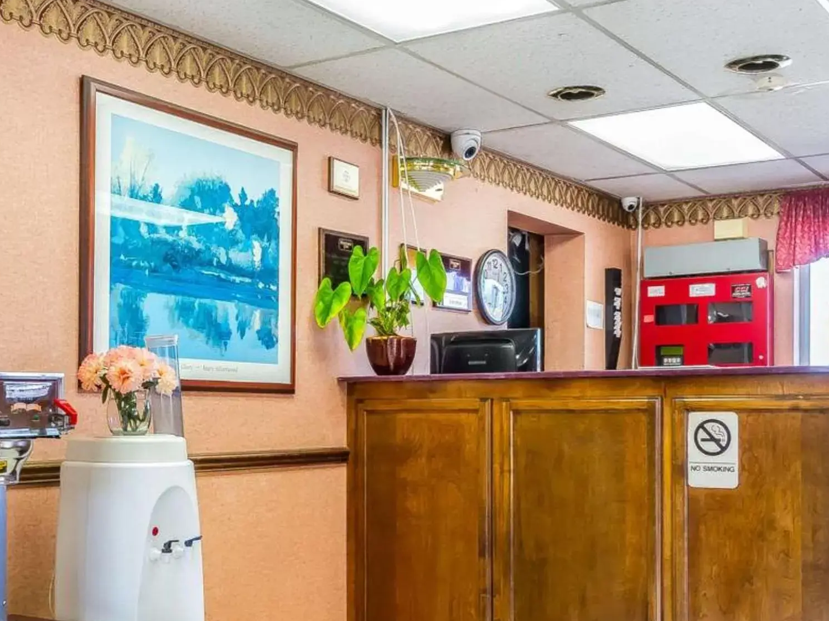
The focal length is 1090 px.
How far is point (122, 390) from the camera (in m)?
3.250
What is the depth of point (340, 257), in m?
4.770
